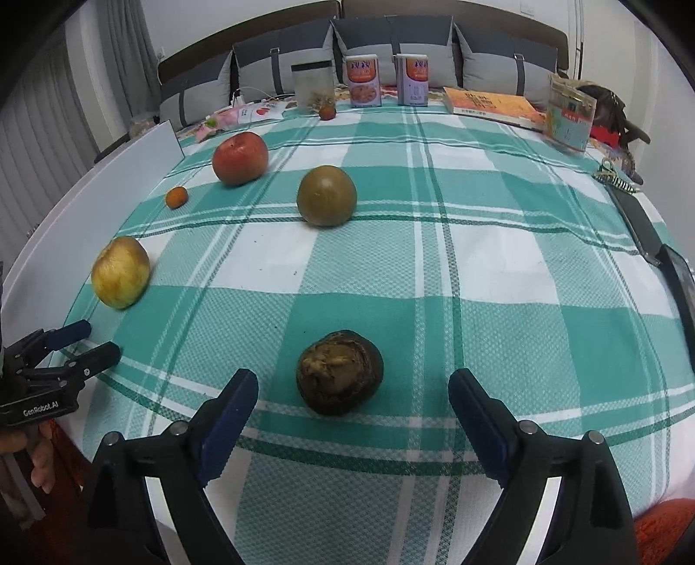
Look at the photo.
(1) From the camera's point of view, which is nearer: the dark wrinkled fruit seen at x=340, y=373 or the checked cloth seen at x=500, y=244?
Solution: The dark wrinkled fruit
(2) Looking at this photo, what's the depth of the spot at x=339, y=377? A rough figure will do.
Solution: About 11 cm
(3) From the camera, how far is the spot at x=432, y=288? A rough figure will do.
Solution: About 16 cm
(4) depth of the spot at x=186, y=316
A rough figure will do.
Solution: About 17 cm
